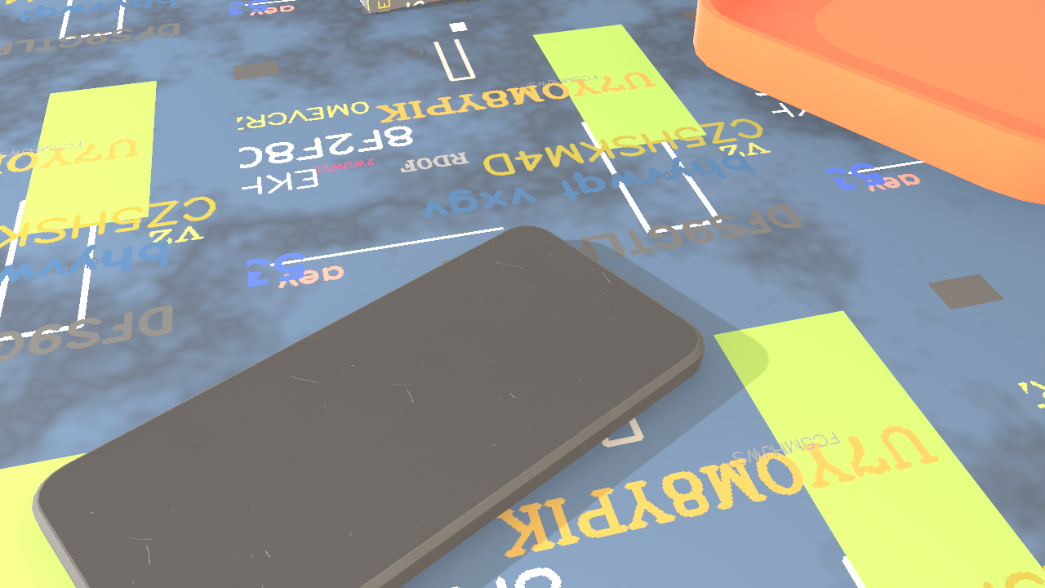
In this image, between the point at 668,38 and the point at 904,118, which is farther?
the point at 668,38

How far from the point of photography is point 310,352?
0.845 feet

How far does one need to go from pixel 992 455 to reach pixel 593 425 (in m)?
0.100

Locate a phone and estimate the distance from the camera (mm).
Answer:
(375, 430), 236 mm

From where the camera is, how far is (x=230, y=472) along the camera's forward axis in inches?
8.93

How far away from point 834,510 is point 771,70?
0.656 ft

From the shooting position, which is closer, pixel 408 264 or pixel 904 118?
pixel 408 264

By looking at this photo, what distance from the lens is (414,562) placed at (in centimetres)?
21.0

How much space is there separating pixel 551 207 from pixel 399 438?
0.376ft

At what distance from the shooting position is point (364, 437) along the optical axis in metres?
0.235

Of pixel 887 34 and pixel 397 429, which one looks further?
pixel 887 34

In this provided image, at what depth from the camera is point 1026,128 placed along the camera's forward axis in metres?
0.352

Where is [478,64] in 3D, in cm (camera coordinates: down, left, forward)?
(-9.5, 1.8, 39.9)

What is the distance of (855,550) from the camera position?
219 mm

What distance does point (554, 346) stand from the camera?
259 millimetres

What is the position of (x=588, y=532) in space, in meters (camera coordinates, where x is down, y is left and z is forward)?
(0.055, -0.015, 0.223)

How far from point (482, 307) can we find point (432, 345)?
2.0 centimetres

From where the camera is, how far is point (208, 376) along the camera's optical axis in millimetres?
263
